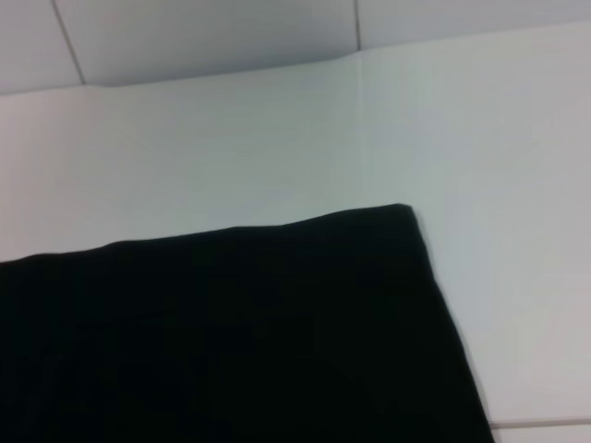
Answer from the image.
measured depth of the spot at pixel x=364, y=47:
71 centimetres
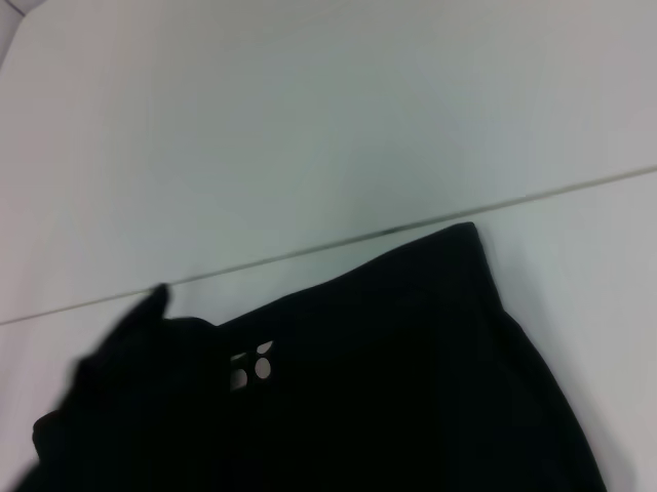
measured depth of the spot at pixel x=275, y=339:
41 centimetres
